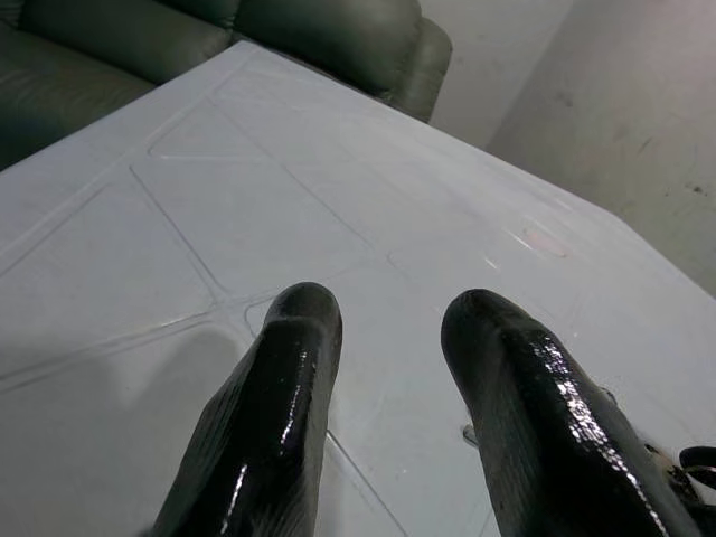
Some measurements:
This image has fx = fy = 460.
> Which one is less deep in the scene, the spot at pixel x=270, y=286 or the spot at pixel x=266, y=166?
spot at pixel x=270, y=286
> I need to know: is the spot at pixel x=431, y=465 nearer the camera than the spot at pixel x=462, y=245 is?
yes
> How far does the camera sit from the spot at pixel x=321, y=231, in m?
0.26
